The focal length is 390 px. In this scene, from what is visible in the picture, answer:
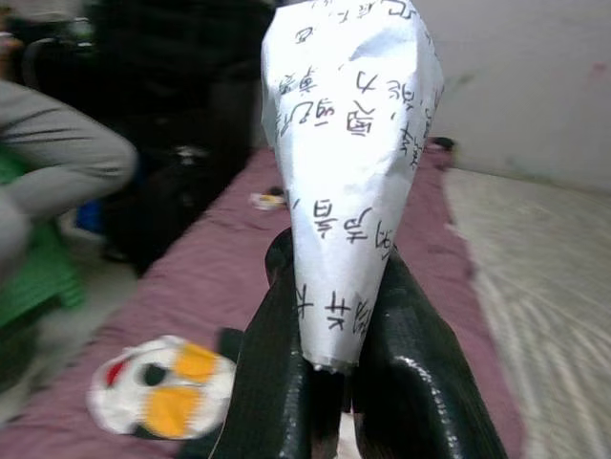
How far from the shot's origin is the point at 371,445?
6.5 centimetres

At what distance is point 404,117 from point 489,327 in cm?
69.6

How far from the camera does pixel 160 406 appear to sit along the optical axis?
1.455ft

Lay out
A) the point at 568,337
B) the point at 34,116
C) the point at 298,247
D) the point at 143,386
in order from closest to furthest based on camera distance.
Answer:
1. the point at 298,247
2. the point at 143,386
3. the point at 568,337
4. the point at 34,116

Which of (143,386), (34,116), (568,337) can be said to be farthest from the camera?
(34,116)

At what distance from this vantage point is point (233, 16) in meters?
0.990

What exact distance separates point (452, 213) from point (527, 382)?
1.746ft

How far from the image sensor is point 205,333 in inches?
21.72

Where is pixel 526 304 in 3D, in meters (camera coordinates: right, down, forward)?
(0.415, 0.146, 0.725)

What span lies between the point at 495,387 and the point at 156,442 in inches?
16.61

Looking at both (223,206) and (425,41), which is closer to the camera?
(425,41)

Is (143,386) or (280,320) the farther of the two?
(143,386)

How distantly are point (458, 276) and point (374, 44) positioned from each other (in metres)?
0.735

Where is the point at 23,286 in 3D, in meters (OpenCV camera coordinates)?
(-0.696, 0.148, 0.961)

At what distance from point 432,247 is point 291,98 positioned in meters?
0.799

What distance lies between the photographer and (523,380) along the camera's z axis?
1.870ft

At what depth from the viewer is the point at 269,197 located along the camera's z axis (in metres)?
0.953

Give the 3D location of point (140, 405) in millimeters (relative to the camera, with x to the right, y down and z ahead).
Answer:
(-187, 205, 443)

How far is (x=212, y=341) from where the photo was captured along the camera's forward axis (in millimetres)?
539

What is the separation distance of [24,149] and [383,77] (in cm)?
105.7

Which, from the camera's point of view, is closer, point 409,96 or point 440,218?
point 409,96

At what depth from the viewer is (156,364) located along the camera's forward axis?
49.5 cm

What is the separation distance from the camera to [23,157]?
892mm
